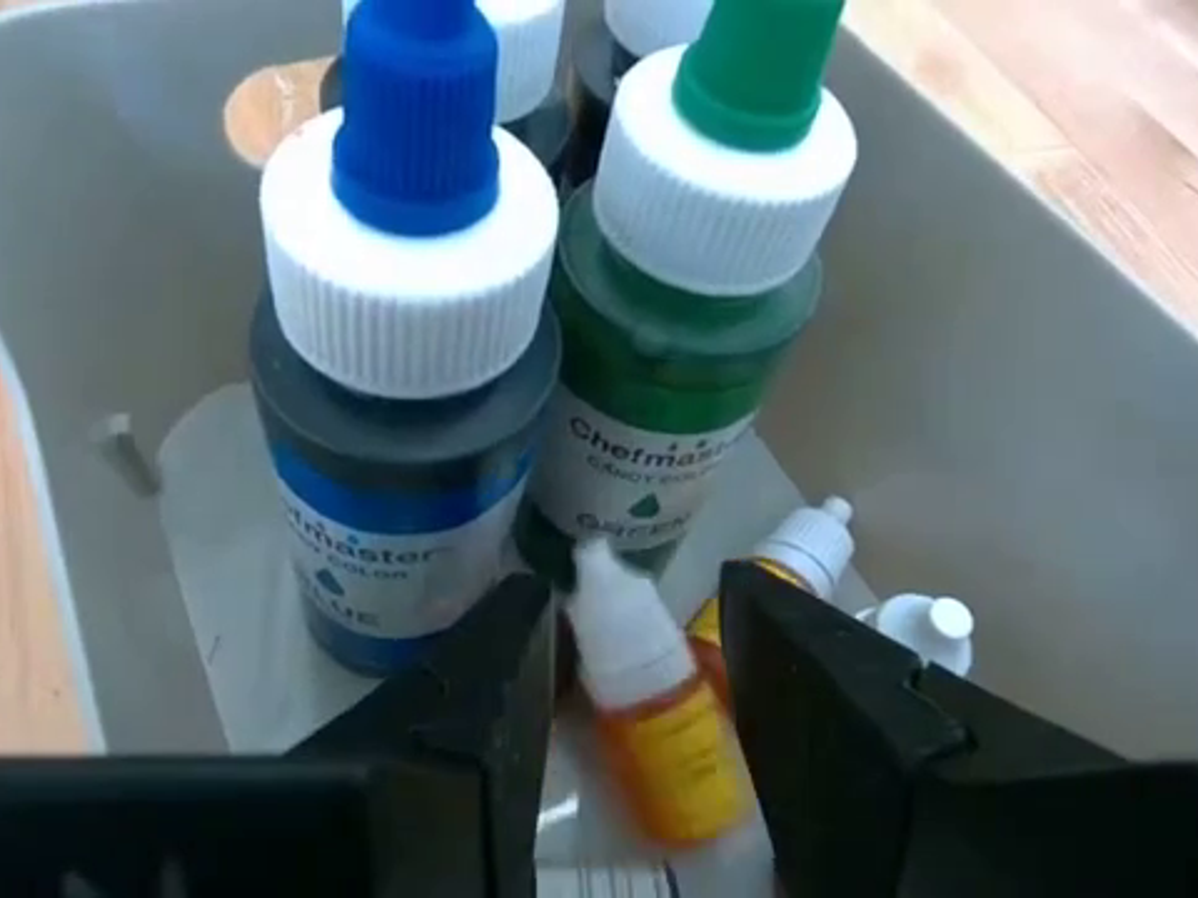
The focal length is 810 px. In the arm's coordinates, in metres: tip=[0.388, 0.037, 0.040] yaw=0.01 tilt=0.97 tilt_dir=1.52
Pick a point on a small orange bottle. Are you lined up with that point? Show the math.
Small orange bottle: pixel (650, 687)
Spot straight below the gripper: (616, 645)
Error right in the image ≈ 0.005 m
Error up in the image ≈ -0.005 m
Image right, in the arm's axes = (cos(yaw), sin(yaw)) = (cos(0.01), sin(0.01)) = (1.000, 0.010)
Image up, in the arm's axes = (-sin(yaw), cos(yaw)) = (-0.010, 1.000)
Move = error right × image right + error up × image up = 0.005 × (1.000, 0.010) + (-0.005) × (-0.010, 1.000) = (0.005, -0.005) m
Target = tip + move = (0.388, 0.037) + (0.005, -0.005) = (0.393, 0.032) m
Distance to move = √(0.005² + (-0.005)²) = 0.007 m
Lined up (within 0.02 m)? 0.007 < 0.02, so yes
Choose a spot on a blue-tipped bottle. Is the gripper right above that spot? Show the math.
Blue-tipped bottle: pixel (393, 375)
Spot straight below the gripper: (616, 645)
Error right in the image ≈ -0.031 m
Error up in the image ≈ 0.004 m
Image right, in the arm's axes = (cos(yaw), sin(yaw)) = (cos(0.01), sin(0.01)) = (1.000, 0.010)
Image up, in the arm's axes = (-sin(yaw), cos(yaw)) = (-0.010, 1.000)
Move = error right × image right + error up × image up = -0.031 × (1.000, 0.010) + 0.004 × (-0.010, 1.000) = (-0.031, 0.004) m
Target = tip + move = (0.388, 0.037) + (-0.031, 0.004) = (0.357, 0.041) m
Distance to move = √((-0.031)² + 0.004²) = 0.031 m
Lined up (within 0.02 m)? 0.031 ≥ 0.02, so no
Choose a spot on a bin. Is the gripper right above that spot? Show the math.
Bin: pixel (1109, 427)
Spot straight below the gripper: (616, 645)
Error right in the image ≈ 0.066 m
Error up in the image ≈ 0.021 m
Image right, in the arm's axes = (cos(yaw), sin(yaw)) = (cos(0.01), sin(0.01)) = (1.000, 0.010)
Image up, in the arm's axes = (-sin(yaw), cos(yaw)) = (-0.010, 1.000)
Move = error right × image right + error up × image up = 0.066 × (1.000, 0.010) + 0.021 × (-0.010, 1.000) = (0.066, 0.022) m
Target = tip + move = (0.388, 0.037) + (0.066, 0.022) = (0.454, 0.059) m
Distance to move = √(0.066² + 0.022²) = 0.070 m
Lined up (within 0.02 m)? 0.070 ≥ 0.02, so no
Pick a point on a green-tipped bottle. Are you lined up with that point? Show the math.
Green-tipped bottle: pixel (695, 325)
Spot straight below the gripper: (616, 645)
Error right in the image ≈ 0.002 m
Error up in the image ≈ 0.022 m
Image right, in the arm's axes = (cos(yaw), sin(yaw)) = (cos(0.01), sin(0.01)) = (1.000, 0.010)
Image up, in the arm's axes = (-sin(yaw), cos(yaw)) = (-0.010, 1.000)
Move = error right × image right + error up × image up = 0.002 × (1.000, 0.010) + 0.022 × (-0.010, 1.000) = (0.002, 0.022) m
Target = tip + move = (0.388, 0.037) + (0.002, 0.022) = (0.390, 0.059) m
Distance to move = √(0.002² + 0.022²) = 0.022 m
Lined up (within 0.02 m)? 0.022 ≥ 0.02, so no
